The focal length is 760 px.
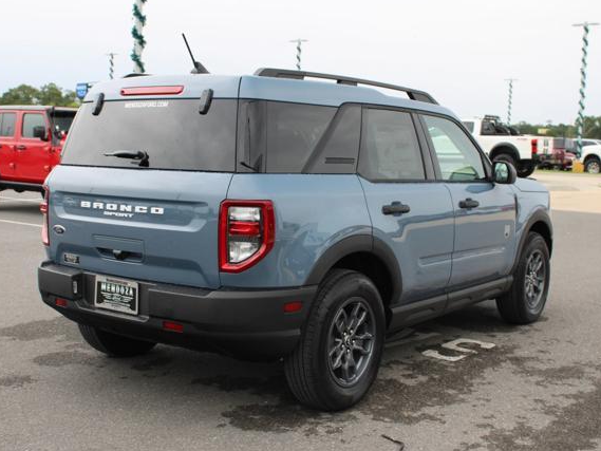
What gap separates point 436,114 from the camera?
17.2 feet

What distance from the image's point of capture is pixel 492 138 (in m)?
27.8

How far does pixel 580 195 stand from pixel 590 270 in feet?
43.4

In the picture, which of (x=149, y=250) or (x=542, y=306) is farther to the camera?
(x=542, y=306)

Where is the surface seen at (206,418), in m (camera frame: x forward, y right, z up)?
(4.06, -0.50, -1.03)

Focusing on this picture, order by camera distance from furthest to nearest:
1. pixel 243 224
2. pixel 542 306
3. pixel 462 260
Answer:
1. pixel 542 306
2. pixel 462 260
3. pixel 243 224

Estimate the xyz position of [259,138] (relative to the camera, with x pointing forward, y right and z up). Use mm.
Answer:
(3827, -207, 434)

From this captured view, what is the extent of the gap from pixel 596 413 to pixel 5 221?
36.3 feet

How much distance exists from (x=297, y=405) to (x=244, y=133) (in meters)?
1.57

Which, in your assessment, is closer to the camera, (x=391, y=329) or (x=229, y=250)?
(x=229, y=250)

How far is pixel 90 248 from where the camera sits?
4.18m

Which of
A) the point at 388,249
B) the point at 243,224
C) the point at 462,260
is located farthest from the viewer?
the point at 462,260

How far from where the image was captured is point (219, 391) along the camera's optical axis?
450cm

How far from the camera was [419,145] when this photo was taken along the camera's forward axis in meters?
4.97

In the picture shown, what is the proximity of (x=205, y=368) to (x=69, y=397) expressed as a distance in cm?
94

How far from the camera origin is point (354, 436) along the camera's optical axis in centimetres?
386

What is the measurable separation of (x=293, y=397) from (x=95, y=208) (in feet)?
5.10

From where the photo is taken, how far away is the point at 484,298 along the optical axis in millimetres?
5654

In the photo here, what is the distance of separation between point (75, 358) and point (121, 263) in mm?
1406

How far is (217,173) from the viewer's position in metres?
3.80

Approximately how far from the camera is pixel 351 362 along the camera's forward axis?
14.1 ft

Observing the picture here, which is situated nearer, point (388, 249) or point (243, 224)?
point (243, 224)

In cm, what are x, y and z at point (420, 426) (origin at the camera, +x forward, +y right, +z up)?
(400, 63, -105)
